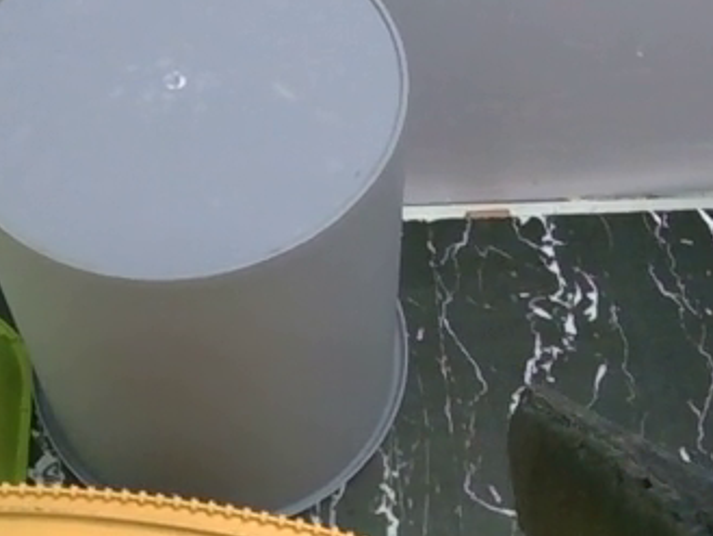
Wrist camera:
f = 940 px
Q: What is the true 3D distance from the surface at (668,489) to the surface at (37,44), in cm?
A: ~35.5 centimetres
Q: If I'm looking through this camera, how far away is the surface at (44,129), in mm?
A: 368 millimetres or so.
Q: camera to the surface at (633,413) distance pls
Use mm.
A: The surface at (633,413) sits about 617 millimetres away.
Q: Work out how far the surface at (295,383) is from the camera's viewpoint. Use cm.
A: The surface at (295,383) sits about 44.1 centimetres away.
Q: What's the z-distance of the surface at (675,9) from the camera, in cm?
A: Approximately 56.7 centimetres.
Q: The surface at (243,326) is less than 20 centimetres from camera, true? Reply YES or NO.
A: NO
